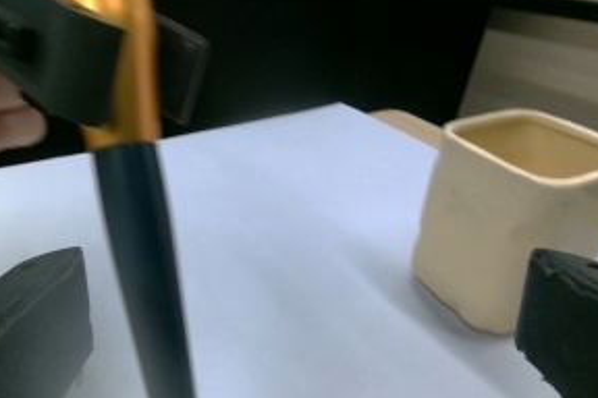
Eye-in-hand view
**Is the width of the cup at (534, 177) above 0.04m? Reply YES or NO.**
YES

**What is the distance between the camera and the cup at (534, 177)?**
~211mm

